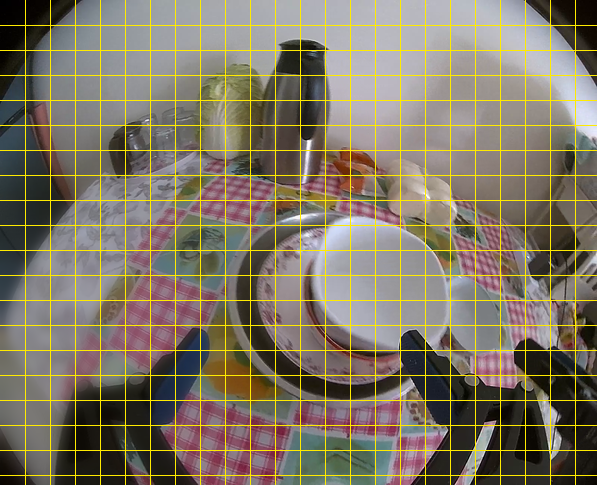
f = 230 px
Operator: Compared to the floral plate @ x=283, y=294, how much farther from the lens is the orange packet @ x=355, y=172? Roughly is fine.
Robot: Looks like 16 cm.
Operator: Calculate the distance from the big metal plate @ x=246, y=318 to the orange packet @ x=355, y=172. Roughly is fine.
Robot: It comes to 33 cm.
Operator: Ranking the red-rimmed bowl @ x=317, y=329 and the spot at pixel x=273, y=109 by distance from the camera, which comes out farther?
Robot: The spot at pixel x=273, y=109, I'd say.
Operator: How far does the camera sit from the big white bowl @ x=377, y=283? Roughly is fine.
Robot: Its depth is about 21 cm.
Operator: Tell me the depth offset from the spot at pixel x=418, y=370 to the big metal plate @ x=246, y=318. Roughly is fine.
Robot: 11 cm, approximately.
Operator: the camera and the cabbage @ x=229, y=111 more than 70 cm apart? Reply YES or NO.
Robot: NO.
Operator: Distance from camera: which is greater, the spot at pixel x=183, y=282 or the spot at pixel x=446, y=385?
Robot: The spot at pixel x=183, y=282 is the farther one.
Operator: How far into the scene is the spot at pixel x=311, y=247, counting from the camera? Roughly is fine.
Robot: About 28 cm.
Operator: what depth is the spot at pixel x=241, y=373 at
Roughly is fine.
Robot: Estimated at 22 cm.
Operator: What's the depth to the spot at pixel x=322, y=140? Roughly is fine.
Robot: Somewhere near 38 cm.
